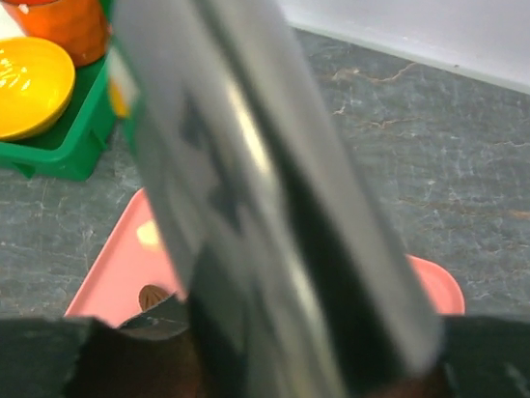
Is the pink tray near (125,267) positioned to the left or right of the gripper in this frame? left
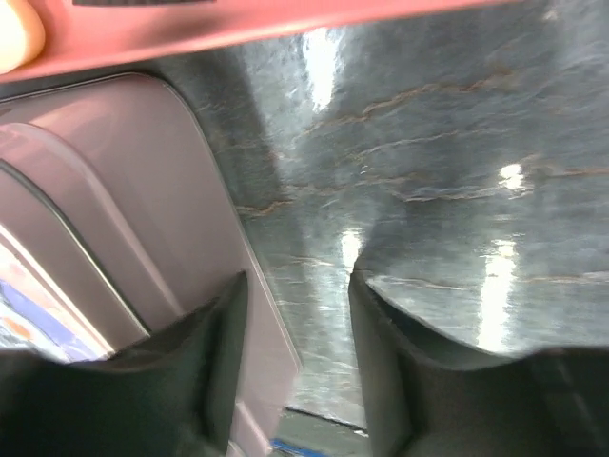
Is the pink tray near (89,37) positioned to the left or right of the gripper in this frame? left
